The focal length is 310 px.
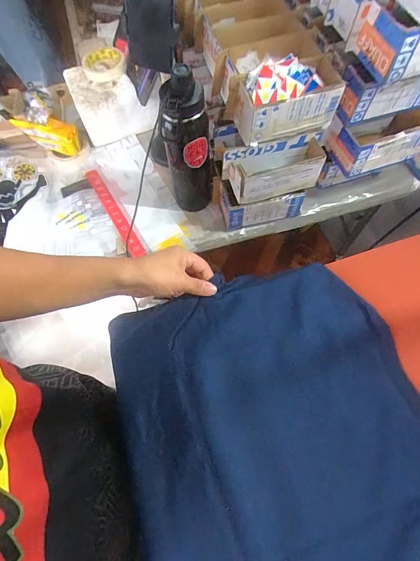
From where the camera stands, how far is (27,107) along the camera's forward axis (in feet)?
2.50

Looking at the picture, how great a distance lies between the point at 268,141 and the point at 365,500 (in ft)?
1.72

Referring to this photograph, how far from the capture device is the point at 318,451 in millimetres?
371

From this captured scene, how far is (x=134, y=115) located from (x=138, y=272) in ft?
1.78

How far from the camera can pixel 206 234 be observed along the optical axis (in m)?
0.65

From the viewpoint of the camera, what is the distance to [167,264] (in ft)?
1.27

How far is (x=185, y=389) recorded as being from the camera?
0.40 m

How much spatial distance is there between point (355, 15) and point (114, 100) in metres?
0.49

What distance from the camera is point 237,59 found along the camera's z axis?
1.740 ft

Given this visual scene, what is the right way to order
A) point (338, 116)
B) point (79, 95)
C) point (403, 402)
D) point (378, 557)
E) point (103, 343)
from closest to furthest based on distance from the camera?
point (378, 557) → point (403, 402) → point (338, 116) → point (79, 95) → point (103, 343)

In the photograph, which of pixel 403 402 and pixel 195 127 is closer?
pixel 403 402

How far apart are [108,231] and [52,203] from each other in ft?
0.52

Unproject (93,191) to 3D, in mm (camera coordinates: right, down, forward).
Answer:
(-263, -201, 706)

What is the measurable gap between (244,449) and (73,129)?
733 millimetres

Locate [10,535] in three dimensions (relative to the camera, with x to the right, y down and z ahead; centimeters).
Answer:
(-13.2, 16.8, 20.6)

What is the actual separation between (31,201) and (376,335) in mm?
718

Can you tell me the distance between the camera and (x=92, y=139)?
0.78 meters

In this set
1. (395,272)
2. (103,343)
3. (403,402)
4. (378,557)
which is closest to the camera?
(378,557)

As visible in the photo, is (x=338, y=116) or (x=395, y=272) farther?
(x=338, y=116)

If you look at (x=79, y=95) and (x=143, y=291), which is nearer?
(x=143, y=291)

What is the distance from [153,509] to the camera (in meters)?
0.37

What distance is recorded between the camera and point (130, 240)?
656 millimetres

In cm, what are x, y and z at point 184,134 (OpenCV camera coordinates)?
(-4.1, -23.6, 50.6)
